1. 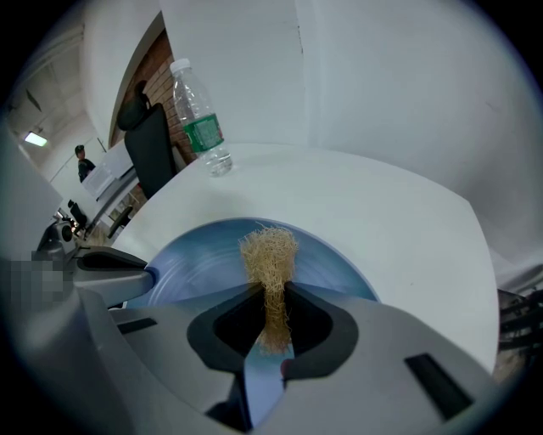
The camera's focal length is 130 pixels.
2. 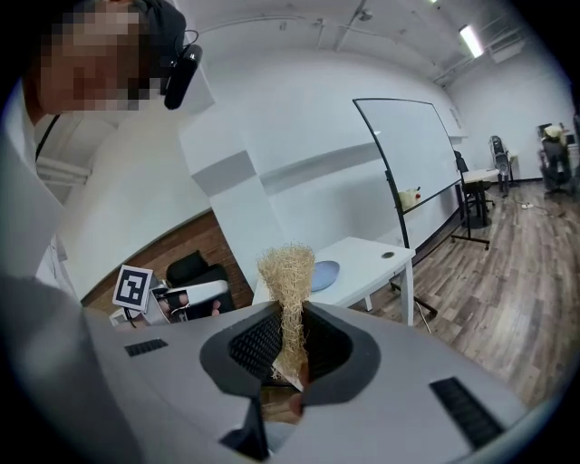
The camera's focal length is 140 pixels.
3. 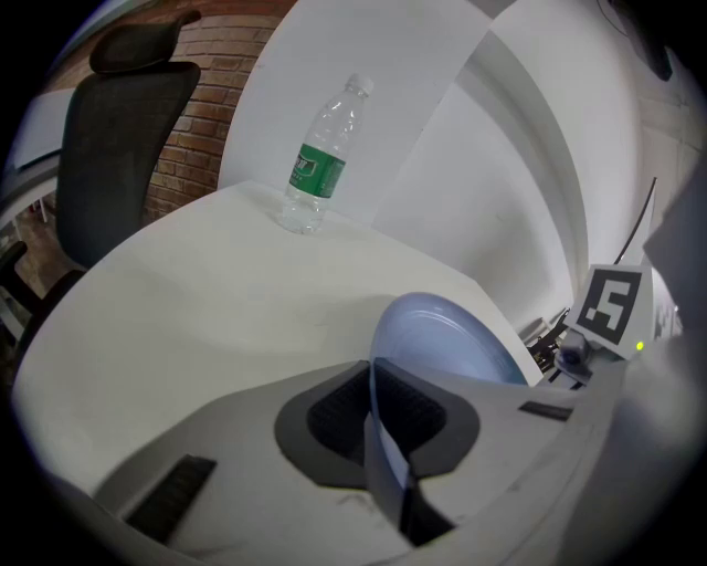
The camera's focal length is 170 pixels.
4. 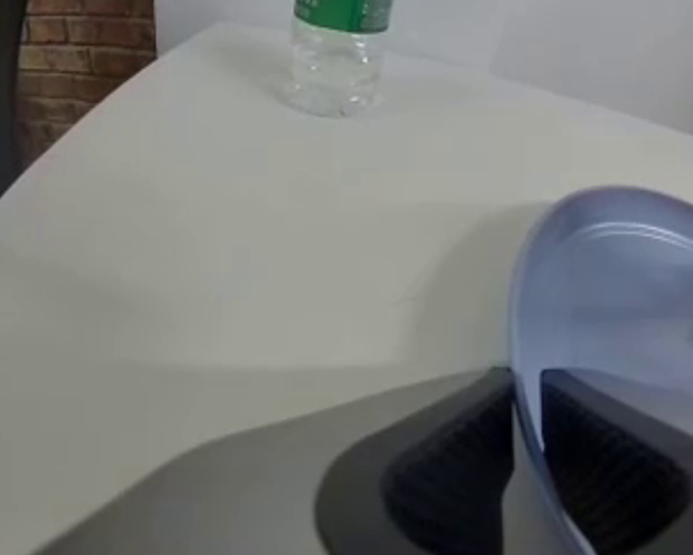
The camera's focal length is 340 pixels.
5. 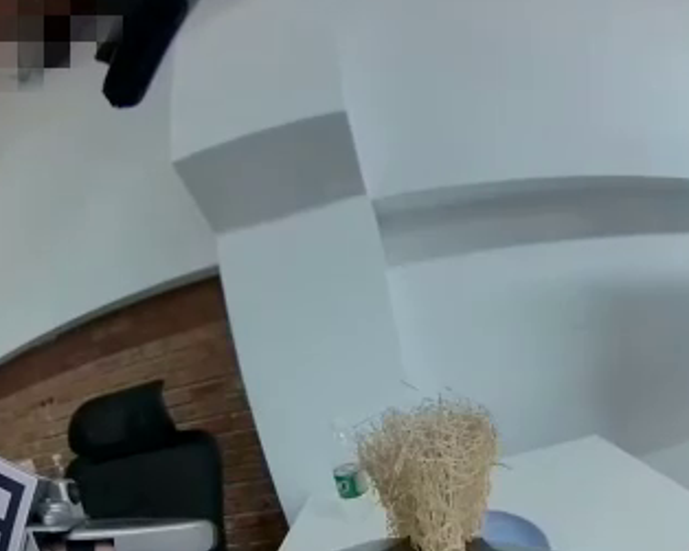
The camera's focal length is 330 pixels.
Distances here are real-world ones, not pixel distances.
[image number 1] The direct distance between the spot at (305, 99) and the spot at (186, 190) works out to 33.0 centimetres.
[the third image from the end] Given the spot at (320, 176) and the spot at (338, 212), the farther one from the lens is the spot at (338, 212).
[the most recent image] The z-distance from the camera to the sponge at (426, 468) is 8.2 centimetres.
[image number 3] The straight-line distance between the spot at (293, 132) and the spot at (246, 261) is 31.8 centimetres.
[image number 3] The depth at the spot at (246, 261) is 15.5 centimetres.
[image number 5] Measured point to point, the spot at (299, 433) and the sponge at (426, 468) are 83.8 centimetres apart.
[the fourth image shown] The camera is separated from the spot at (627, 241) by 16.3 centimetres.
